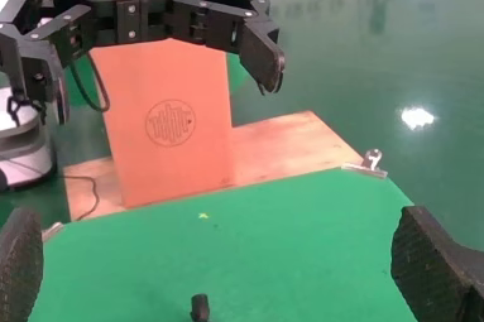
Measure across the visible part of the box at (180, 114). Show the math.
True span ≈ 18.6 cm
Opposite edges: (107, 129), (228, 105)
Span in the image = √((228 − 107)² + (129 − 105)²) = 123 px
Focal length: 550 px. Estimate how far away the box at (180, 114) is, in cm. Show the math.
Depth = focal length × true span ÷ span in the image = 550 × 18.6 ÷ 123 = 83.2 cm
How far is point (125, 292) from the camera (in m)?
0.71
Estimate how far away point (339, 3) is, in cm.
151.0
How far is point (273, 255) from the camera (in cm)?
75.2
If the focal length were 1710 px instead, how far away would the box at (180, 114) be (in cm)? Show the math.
Depth = focal length × true span ÷ span in the image = 1710 × 18.6 ÷ 123 = 258.6 cm
